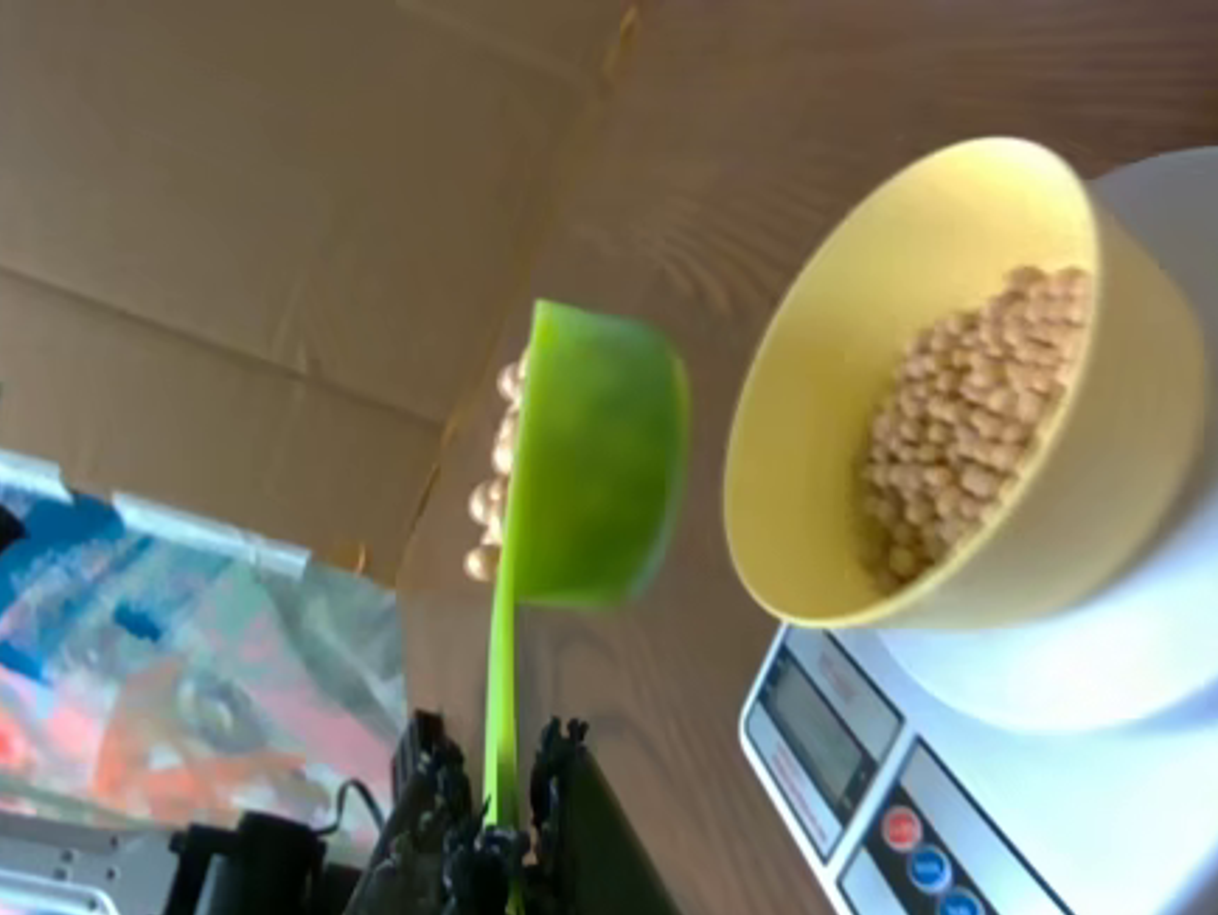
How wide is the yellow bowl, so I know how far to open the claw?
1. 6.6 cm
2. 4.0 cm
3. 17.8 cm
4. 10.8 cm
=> 4
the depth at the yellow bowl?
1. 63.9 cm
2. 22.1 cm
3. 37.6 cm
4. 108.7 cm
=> 2
